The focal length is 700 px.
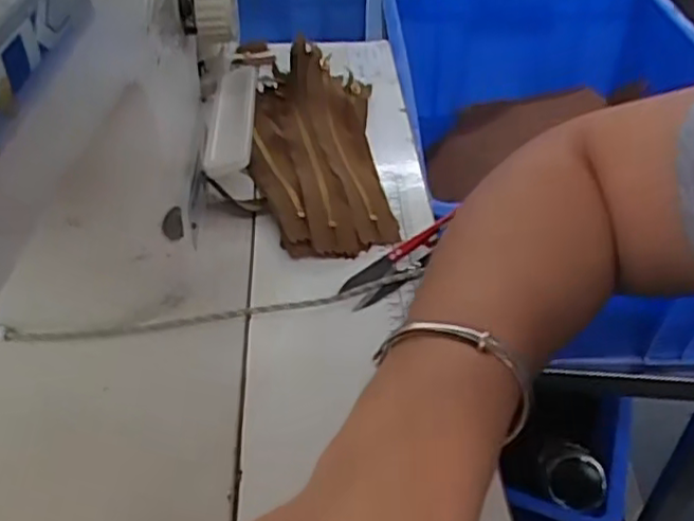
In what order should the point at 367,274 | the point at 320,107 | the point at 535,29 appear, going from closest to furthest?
the point at 367,274 < the point at 320,107 < the point at 535,29

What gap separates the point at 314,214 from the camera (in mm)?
416

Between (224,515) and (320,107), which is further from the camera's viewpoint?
(320,107)

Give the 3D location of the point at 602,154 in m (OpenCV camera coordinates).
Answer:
(0.123, -0.051, 0.345)

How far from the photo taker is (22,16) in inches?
7.10

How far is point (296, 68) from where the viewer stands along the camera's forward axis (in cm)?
52.5

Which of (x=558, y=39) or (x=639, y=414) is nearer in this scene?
(x=639, y=414)

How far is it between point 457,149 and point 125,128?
62.6cm

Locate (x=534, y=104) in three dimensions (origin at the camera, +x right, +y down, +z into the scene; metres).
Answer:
(0.232, -0.193, 0.881)

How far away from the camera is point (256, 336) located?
36.4 centimetres

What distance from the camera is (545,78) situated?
97.6 centimetres

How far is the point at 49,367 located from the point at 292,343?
121 millimetres

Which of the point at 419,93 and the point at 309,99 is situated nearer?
the point at 309,99

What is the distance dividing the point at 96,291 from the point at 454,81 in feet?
2.394

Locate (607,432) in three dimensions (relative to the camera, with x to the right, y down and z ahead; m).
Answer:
(0.284, 0.187, 0.778)

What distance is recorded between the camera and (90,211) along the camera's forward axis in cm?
31.3

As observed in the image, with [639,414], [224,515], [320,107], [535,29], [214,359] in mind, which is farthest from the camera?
[535,29]

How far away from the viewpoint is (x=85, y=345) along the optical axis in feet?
1.161

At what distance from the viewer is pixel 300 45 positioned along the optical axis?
53.0cm

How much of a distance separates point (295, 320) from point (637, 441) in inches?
22.69

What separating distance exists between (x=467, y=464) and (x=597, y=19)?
33.91 inches

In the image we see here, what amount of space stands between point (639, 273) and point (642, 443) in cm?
53.0

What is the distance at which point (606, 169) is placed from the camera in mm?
346
